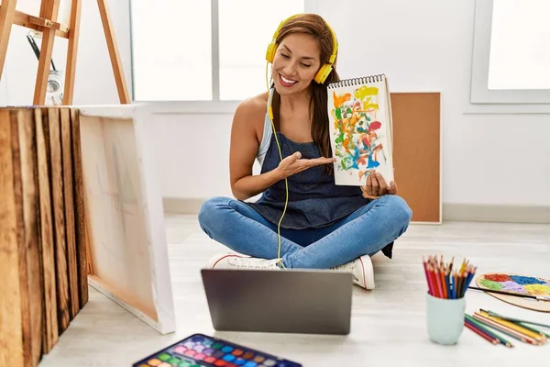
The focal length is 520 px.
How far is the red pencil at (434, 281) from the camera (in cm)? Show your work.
Edge pixels: (431, 268), (437, 297)
Physical size across the view: about 5.7 cm
Size in the image = sqrt((437 - 431)^2 + (297 - 268)^2) = 30 px
Distance from the camera = focal length * physical size / size in the image = 520 * 5.7 / 30 = 98.8 cm
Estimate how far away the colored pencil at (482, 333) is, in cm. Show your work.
Edge pixels: (464, 322), (498, 344)
Physical size across the view: about 8.7 cm
Size in the image = sqrt((498 - 464)^2 + (344 - 322)^2) = 40 px
Distance from the camera = focal length * physical size / size in the image = 520 * 8.7 / 40 = 113.1 cm
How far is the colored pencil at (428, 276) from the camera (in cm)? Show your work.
Edge pixels: (427, 257), (434, 296)
Physical size across the view: about 7.9 cm
Size in the image = sqrt((434 - 427)^2 + (296 - 257)^2) = 40 px
Distance from the camera = focal length * physical size / size in the image = 520 * 7.9 / 40 = 102.7 cm
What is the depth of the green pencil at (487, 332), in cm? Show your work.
Edge pixels: (464, 316), (512, 347)
Physical size across the view: about 12.1 cm
Size in the image = sqrt((512 - 464)^2 + (347 - 316)^2) = 57 px
Distance from the camera = focal length * physical size / size in the image = 520 * 12.1 / 57 = 110.4 cm
